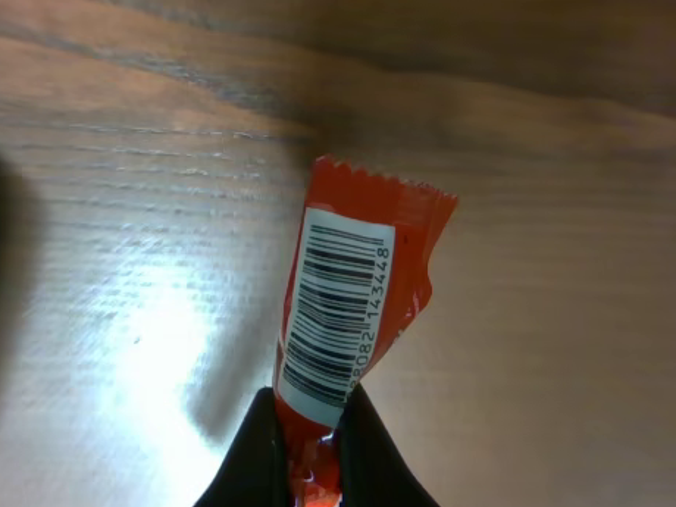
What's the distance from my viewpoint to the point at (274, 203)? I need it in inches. Somewhere near 5.7 in.
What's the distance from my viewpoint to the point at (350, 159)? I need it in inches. Somewhere near 5.7 in.
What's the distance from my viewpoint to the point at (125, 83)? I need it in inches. Somewhere near 5.1 in.
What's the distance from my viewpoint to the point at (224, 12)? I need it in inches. Somewhere near 5.0 in.
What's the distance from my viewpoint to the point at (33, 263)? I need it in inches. Somewhere near 5.6 in.
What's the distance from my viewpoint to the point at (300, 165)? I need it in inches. Somewhere near 5.6 in.
